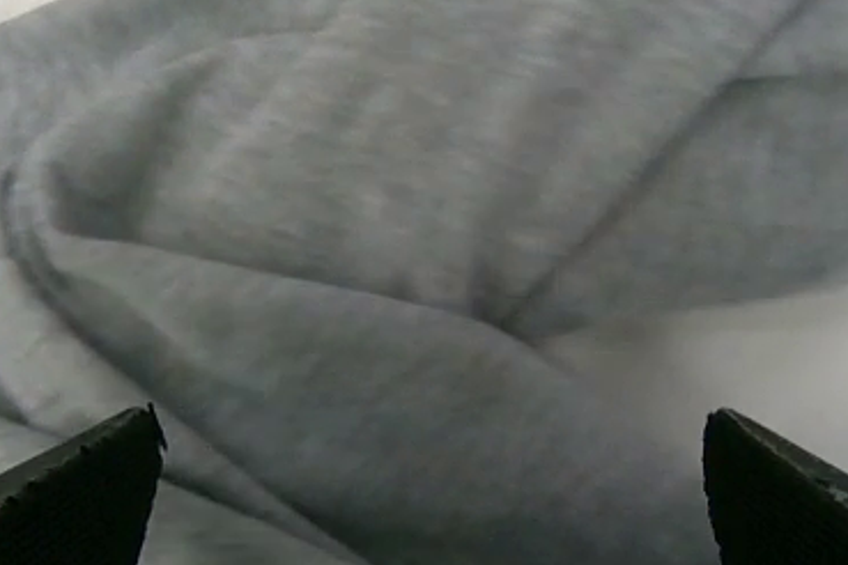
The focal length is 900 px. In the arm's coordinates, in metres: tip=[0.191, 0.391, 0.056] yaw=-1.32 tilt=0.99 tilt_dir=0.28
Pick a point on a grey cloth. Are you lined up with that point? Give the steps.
Grey cloth: pixel (823, 17)
Where the gripper would land, going straight down: (432, 425)
Error right in the image: about 0.072 m
Error up in the image: about 0.075 m
Image right, in the arm's axes = (cos(yaw), sin(yaw)) = (cos(-1.32), sin(-1.32)) = (0.248, -0.969)
Image up, in the arm's axes = (-sin(yaw), cos(yaw)) = (0.969, 0.248)
Move = error right * image right + error up * image up = 0.072 * (0.248, -0.969) + 0.075 * (0.969, 0.248) = (0.091, -0.051) m
Target = tip + move = (0.191, 0.391) + (0.091, -0.051) = (0.282, 0.340) m
Distance to move = sqrt(0.091^2 + (-0.051)^2) = 0.104 m
Lined up (within 0.02 m)? 0.104 >= 0.02, so no
